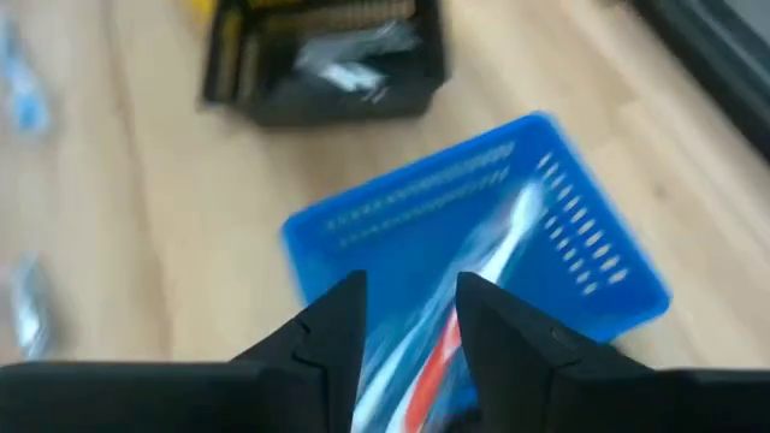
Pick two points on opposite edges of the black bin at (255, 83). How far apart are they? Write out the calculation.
True size ≈ 15.2 cm
Edge pixels: (207, 63), (445, 63)
Size in pixels = 445 - 207 = 238 px
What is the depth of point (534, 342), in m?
0.066
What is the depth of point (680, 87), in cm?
26.3
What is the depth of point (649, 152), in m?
0.251
